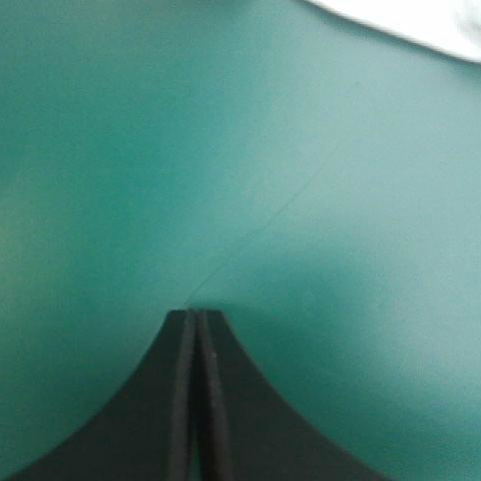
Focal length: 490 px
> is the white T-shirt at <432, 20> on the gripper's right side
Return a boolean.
true
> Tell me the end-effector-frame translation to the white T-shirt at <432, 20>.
right: 5.3 cm; up: 7.5 cm; forward: 1.8 cm
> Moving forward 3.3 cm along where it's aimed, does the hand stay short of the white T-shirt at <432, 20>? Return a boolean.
false
